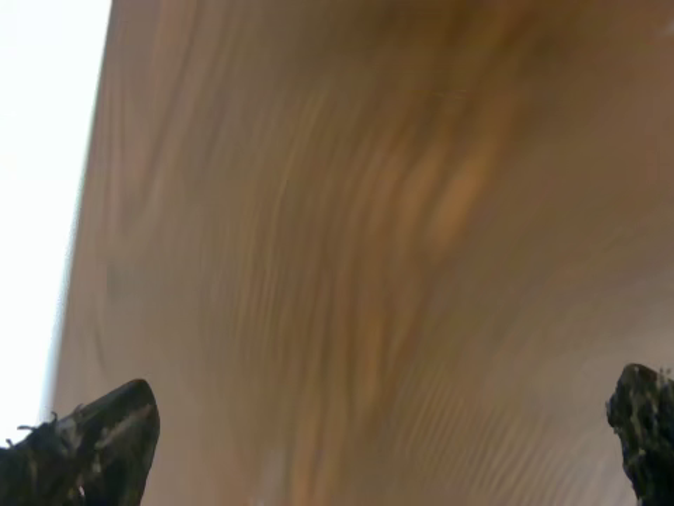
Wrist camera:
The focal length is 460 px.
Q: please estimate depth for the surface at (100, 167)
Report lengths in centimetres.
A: 41.9
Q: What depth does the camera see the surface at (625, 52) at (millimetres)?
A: 185
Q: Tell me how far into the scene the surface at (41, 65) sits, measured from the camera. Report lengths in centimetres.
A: 36.9
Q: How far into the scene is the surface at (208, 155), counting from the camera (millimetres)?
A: 339
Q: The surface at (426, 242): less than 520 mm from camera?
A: yes
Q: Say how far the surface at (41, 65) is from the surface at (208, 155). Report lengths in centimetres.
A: 15.8
